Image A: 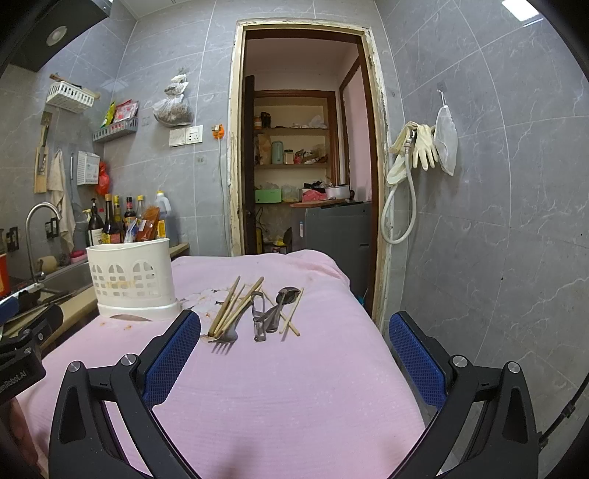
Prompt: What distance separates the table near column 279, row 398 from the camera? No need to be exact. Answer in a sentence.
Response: Seen from the camera, the table near column 279, row 398 lies at a depth of 18 cm.

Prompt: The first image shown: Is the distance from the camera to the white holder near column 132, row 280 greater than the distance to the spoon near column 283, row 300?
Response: No

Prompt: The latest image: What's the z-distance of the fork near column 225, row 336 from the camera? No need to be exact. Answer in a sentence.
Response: The fork near column 225, row 336 is at a depth of 29 cm.

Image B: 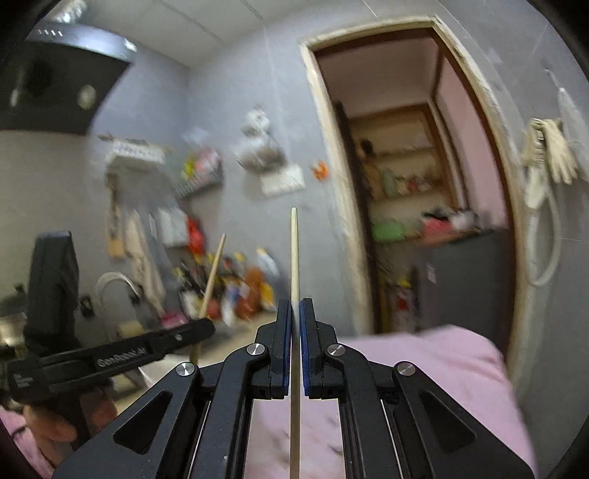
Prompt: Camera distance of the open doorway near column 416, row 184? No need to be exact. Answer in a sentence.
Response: The distance from the camera to the open doorway near column 416, row 184 is 179 cm.

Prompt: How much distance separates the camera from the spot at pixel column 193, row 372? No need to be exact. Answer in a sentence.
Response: The camera's distance to the spot at pixel column 193, row 372 comes out to 6 cm.

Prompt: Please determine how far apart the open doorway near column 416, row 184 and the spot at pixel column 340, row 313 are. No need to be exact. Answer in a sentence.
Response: The Euclidean distance from the open doorway near column 416, row 184 to the spot at pixel column 340, row 313 measures 158 cm.

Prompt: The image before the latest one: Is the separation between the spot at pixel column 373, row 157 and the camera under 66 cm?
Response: No

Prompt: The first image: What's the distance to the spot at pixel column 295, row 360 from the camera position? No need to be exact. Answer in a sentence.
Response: The range from the camera to the spot at pixel column 295, row 360 is 24 cm.

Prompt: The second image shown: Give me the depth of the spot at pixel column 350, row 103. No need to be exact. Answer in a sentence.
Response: The depth at the spot at pixel column 350, row 103 is 186 cm.

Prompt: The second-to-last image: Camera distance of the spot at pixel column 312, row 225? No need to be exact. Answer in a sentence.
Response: The depth of the spot at pixel column 312, row 225 is 138 cm.

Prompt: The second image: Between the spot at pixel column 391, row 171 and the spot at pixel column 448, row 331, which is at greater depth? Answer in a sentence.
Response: Comparing how far the spot at pixel column 391, row 171 and the spot at pixel column 448, row 331 are from the camera, the farther is the spot at pixel column 391, row 171.

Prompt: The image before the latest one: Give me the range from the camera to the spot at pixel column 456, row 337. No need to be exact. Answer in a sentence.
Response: The spot at pixel column 456, row 337 lies at roughly 64 cm from the camera.

